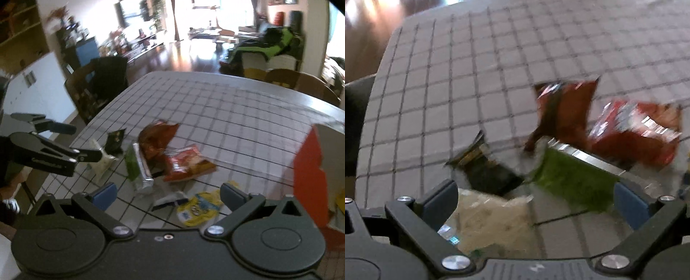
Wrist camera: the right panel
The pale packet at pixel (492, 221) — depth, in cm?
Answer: ~21.6 cm.
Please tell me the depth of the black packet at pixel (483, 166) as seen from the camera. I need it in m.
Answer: ~0.269 m.
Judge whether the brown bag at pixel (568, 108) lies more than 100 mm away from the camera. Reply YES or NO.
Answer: YES.
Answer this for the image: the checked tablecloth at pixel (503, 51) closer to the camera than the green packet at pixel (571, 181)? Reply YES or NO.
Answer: NO.
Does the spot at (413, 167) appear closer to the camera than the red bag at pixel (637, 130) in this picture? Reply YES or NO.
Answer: NO.
